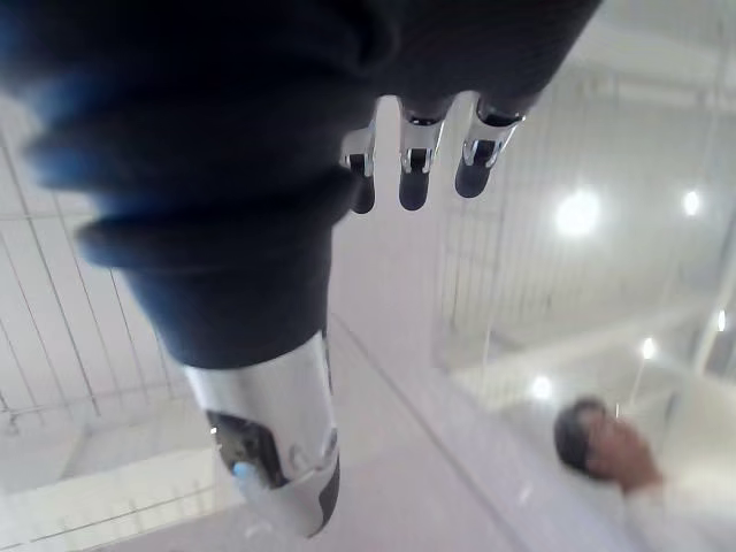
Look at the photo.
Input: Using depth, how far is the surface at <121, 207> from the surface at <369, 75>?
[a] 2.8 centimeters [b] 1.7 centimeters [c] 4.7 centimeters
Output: c
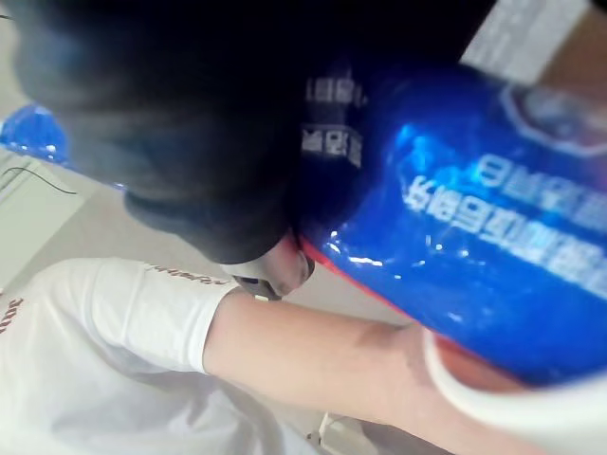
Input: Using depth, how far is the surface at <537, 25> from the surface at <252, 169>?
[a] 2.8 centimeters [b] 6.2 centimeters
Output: b
